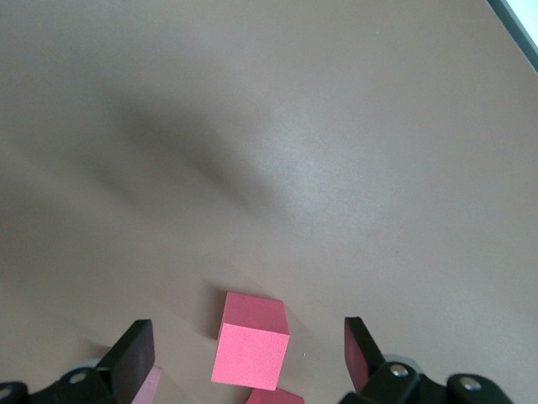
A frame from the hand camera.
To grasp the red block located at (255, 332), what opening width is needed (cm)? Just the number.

6.0

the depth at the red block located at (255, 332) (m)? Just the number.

0.283

